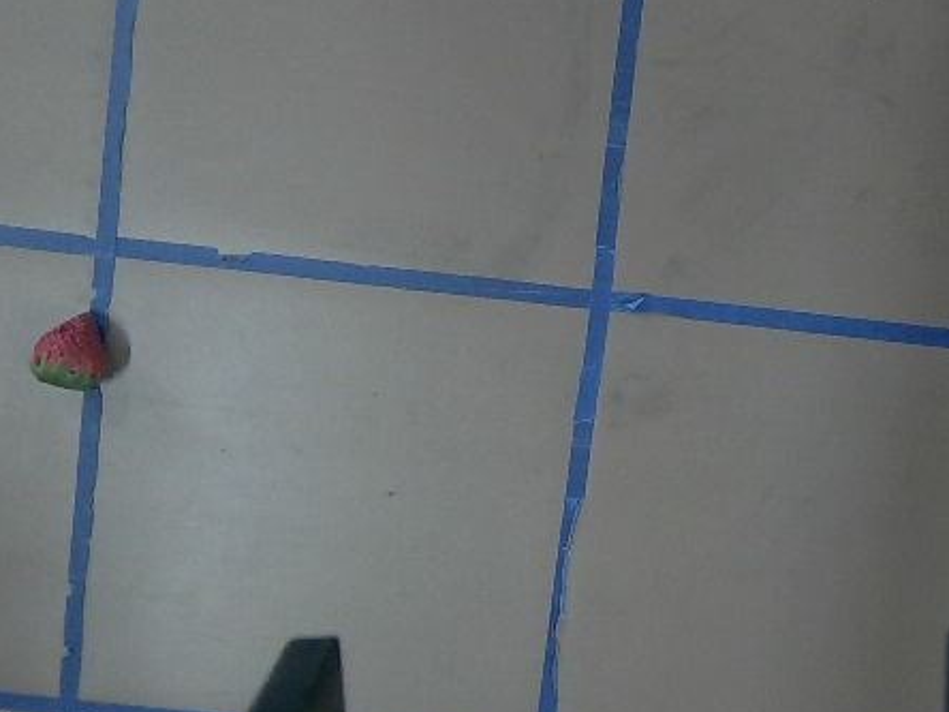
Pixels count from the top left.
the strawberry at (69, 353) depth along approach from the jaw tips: 0.30 m.
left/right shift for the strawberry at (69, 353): Left 0.24 m.
